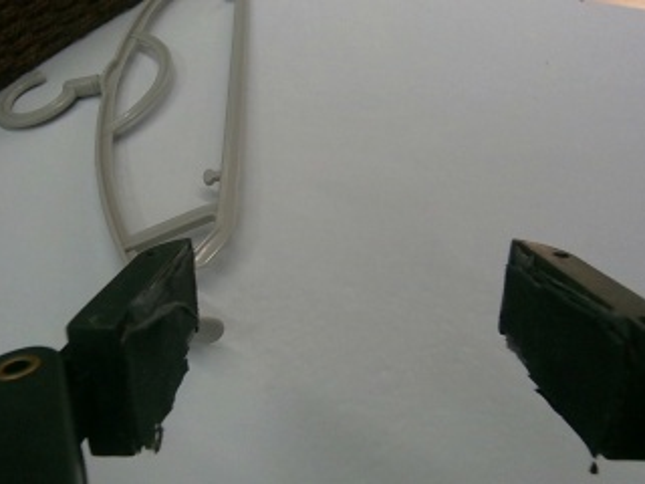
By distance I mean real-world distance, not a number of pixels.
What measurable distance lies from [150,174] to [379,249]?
0.148 meters

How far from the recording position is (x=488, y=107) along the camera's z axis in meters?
0.273

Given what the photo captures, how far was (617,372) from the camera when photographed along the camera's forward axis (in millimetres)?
67

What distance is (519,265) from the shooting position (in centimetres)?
9.3

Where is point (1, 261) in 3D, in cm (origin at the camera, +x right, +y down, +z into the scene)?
(-17.8, 1.1, 23.5)

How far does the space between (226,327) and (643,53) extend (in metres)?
0.316

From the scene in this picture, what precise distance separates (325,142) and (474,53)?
5.16 inches

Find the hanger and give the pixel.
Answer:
(234, 134)

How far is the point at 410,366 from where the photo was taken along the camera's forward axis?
0.608 ft

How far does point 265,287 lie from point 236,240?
0.033 metres

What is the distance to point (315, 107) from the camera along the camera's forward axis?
0.937 ft

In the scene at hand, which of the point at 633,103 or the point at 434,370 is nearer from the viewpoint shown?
the point at 434,370

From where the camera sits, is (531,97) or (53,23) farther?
(53,23)

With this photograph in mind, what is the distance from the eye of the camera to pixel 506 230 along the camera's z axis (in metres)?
0.220

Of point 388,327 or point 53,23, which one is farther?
point 53,23

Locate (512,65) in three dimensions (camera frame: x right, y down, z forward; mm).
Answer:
(127, -118, 295)

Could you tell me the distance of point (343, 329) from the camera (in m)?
0.197

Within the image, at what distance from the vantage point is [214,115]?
29.0cm
